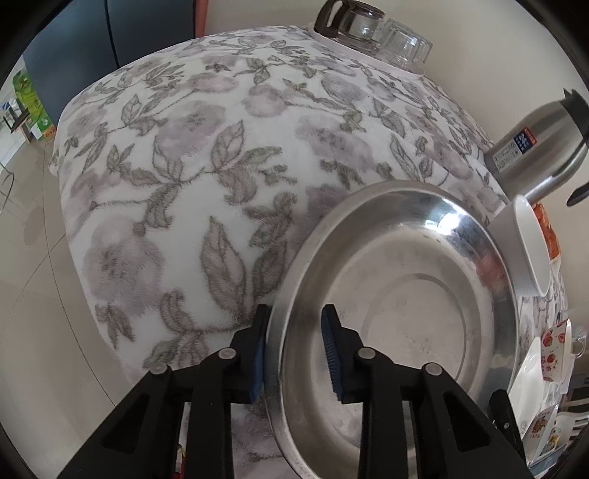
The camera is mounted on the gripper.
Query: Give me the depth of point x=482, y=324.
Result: 148 mm
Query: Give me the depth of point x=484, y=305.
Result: 152 mm
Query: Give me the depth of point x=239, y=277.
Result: 131 mm
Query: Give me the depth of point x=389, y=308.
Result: 141 mm
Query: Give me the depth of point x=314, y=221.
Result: 152 mm
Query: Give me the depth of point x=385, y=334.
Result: 135 mm
